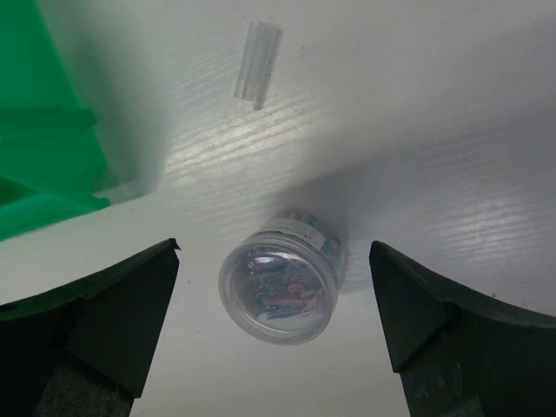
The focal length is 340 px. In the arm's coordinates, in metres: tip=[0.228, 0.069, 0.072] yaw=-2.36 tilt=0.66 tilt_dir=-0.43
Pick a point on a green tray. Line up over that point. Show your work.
Green tray: pixel (53, 161)
Spot straight below the gripper: (286, 232)
Offset right in the picture ≈ -0.129 m
Offset up in the picture ≈ 0.033 m
Picture right, in the arm's axes = (cos(yaw), sin(yaw)) = (cos(-2.36), sin(-2.36)) = (-0.710, -0.704)
Picture up, in the arm's axes = (-sin(yaw), cos(yaw)) = (0.704, -0.710)
Move = offset right × picture right + offset up × picture up = -0.129 × (-0.710, -0.704) + 0.033 × (0.704, -0.710) = (0.115, 0.067) m
New position = tip + move = (0.228, 0.069) + (0.115, 0.067) = (0.343, 0.136) m
Length of the move = √(0.115² + 0.067²) = 0.133 m
Lined up already (within 0.02 m)? 0.133 ≥ 0.02, so no
